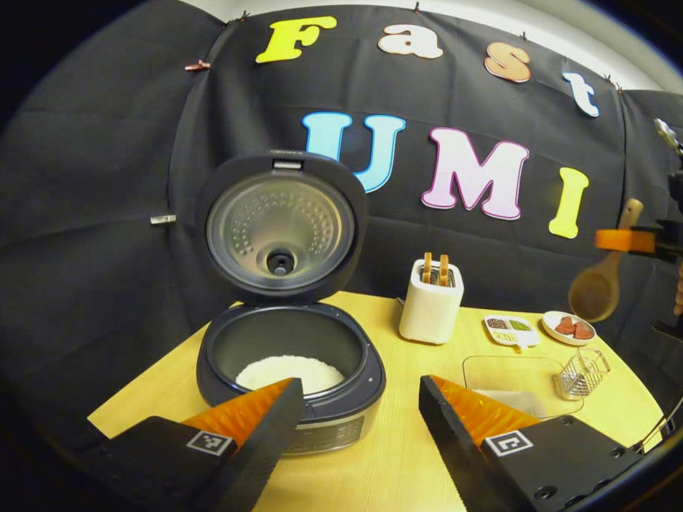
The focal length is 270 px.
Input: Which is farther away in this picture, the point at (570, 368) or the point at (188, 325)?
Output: point at (188, 325)
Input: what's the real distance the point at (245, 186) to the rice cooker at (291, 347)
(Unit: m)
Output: 0.288
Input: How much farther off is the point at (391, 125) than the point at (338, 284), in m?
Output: 0.299
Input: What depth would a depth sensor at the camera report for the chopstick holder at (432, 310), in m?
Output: 0.515
